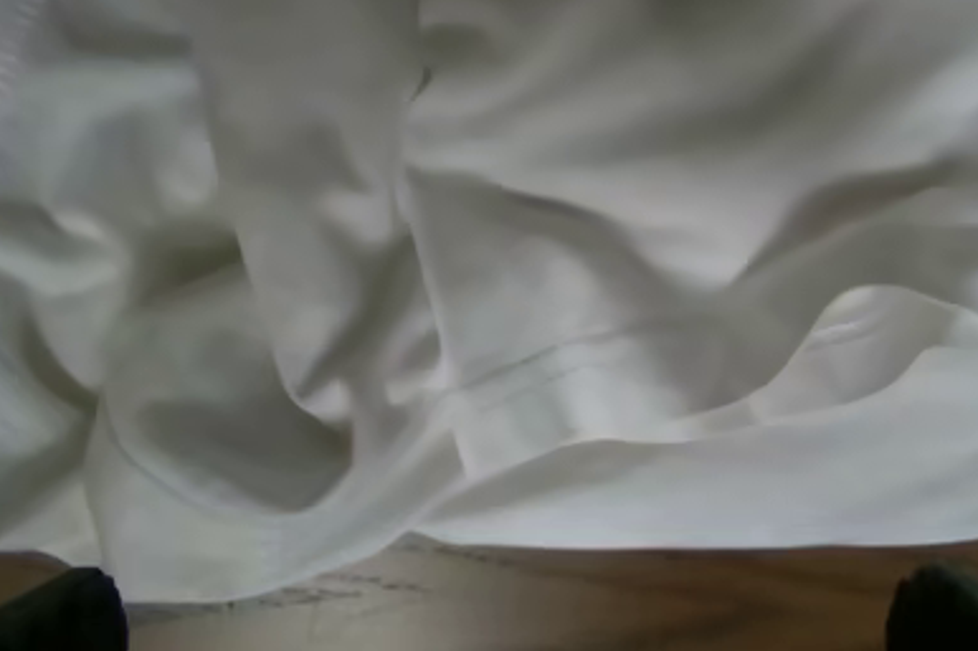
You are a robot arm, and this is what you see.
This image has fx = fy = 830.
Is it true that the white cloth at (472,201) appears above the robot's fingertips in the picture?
Yes.
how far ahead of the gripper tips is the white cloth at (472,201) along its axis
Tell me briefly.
About 10.8 cm.
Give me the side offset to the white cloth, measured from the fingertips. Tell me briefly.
0.8 cm left to line up with the white cloth.
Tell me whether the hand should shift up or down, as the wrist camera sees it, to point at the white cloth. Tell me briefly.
Up, in the image.
